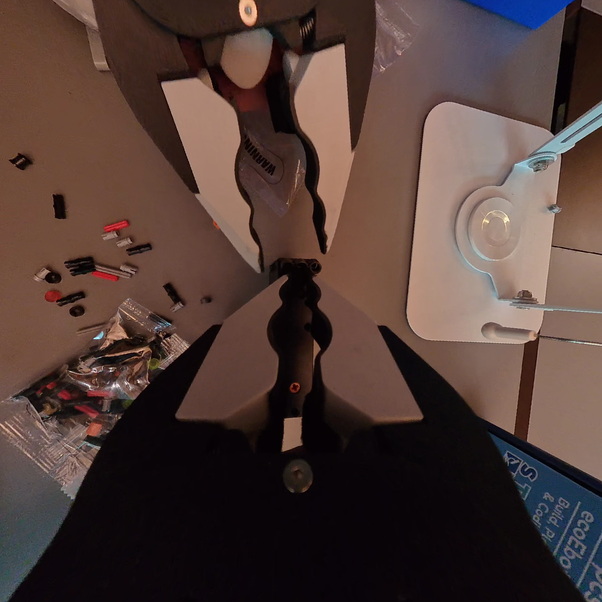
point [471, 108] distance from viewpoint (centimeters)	24
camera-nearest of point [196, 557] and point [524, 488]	point [196, 557]
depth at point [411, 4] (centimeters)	23
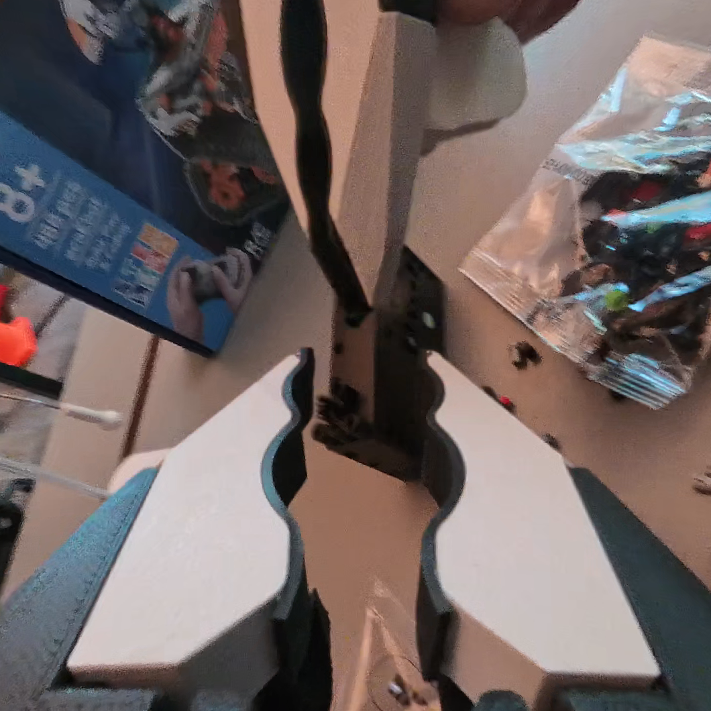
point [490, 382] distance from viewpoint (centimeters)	25
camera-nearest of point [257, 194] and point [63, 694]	point [63, 694]
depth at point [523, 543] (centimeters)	8
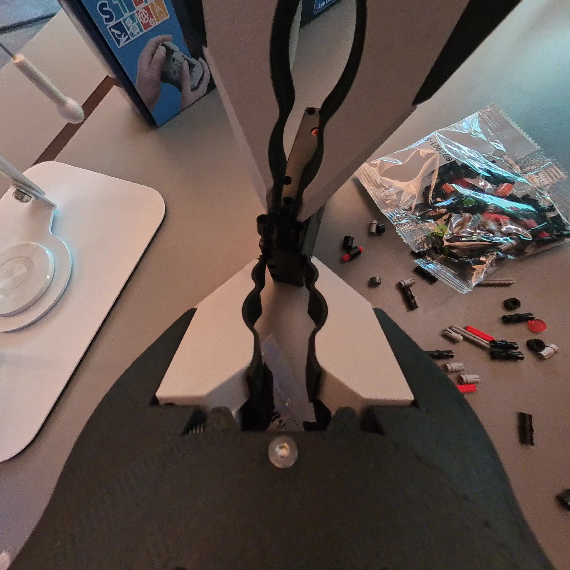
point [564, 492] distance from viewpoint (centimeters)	13
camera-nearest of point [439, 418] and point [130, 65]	point [439, 418]
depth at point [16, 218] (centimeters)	22
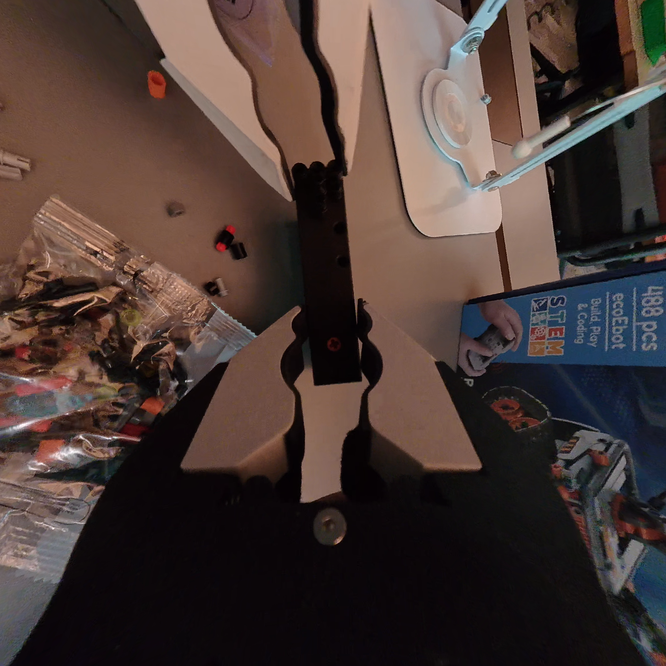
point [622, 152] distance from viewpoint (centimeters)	94
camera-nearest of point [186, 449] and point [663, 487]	point [186, 449]
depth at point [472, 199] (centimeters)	30
